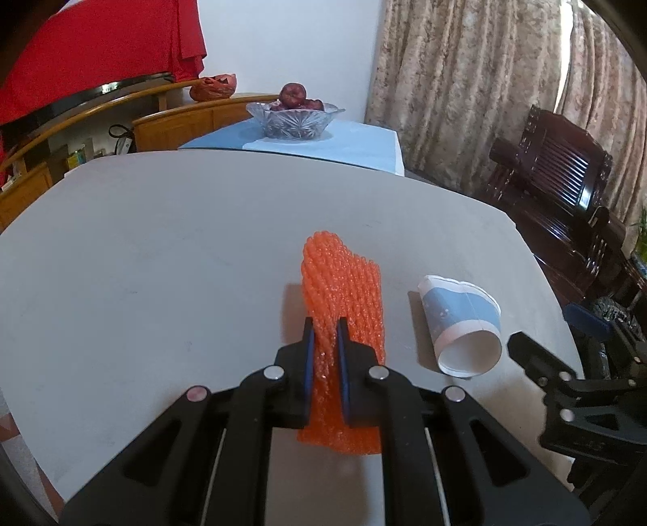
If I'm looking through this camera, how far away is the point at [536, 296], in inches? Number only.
9.2
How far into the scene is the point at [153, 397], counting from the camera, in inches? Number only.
4.8
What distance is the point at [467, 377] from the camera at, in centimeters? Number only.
15.9
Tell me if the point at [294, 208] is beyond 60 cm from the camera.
No.
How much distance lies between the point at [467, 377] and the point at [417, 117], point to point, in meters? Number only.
2.259
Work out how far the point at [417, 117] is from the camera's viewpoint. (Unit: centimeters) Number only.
179.6
